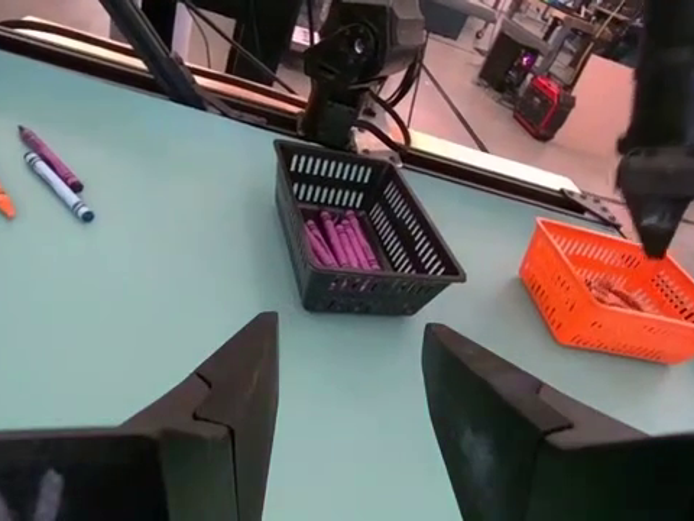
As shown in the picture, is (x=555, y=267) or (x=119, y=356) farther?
(x=555, y=267)

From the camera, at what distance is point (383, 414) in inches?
10.78

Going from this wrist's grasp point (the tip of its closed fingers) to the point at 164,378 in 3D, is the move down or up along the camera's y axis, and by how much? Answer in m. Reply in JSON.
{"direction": "down", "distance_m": 0.043}

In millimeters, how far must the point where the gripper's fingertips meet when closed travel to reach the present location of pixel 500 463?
43

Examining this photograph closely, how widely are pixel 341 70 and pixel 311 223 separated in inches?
6.21

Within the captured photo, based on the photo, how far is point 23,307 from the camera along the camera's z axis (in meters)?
0.238

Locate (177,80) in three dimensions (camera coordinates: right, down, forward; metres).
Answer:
(-0.164, -0.173, 0.436)

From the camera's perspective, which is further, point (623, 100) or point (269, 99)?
point (623, 100)

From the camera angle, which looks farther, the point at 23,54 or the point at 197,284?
the point at 23,54

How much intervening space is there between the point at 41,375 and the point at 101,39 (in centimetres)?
40.8

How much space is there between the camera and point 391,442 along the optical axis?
0.854ft

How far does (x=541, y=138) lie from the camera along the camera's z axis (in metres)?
3.795

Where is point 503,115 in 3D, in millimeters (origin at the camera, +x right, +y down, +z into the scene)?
(1307, -1220, 4012)

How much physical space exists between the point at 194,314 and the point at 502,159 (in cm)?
50.5

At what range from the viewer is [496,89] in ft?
13.796

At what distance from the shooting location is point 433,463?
260 mm

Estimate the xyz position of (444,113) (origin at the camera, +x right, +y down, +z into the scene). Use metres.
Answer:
(0.716, -1.089, 3.522)

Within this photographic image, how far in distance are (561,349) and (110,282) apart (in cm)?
34.2

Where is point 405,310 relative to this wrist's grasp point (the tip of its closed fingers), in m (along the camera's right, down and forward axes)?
(0.038, 0.016, 0.222)

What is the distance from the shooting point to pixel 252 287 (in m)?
0.314

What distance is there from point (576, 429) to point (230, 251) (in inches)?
11.64

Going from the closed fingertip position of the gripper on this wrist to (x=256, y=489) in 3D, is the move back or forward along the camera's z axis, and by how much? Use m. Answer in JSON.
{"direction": "back", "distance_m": 0.029}

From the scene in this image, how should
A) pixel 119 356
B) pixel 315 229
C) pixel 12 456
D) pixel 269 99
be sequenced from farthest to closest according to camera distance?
pixel 269 99 > pixel 315 229 > pixel 119 356 > pixel 12 456

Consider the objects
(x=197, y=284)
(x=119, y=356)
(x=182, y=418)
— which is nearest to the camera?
(x=182, y=418)

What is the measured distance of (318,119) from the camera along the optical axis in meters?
0.475

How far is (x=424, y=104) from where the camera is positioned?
138.24 inches

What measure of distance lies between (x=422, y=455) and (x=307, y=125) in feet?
1.126
